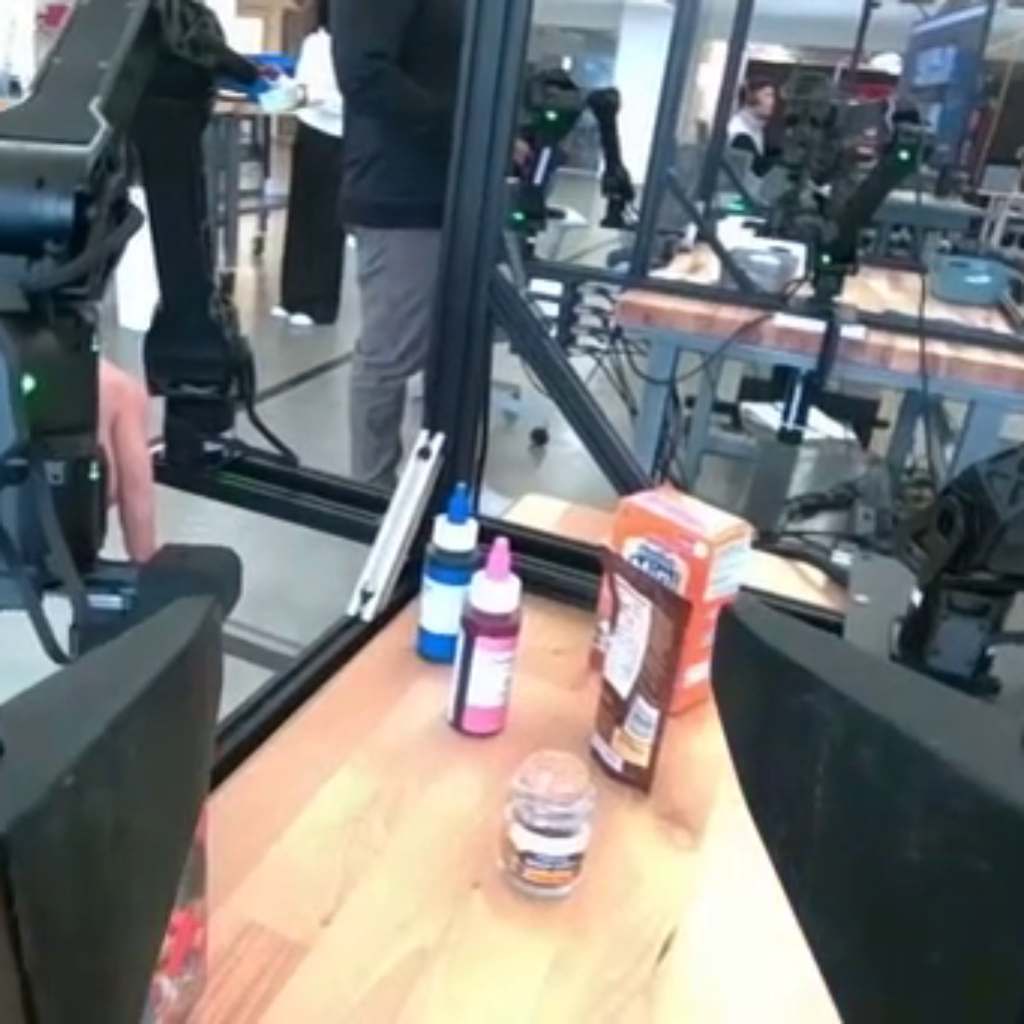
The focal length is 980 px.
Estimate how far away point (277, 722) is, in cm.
57.9
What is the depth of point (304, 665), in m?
0.628
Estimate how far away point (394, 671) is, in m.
0.631
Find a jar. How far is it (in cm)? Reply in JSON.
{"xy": [554, 794], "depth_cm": 44.5}
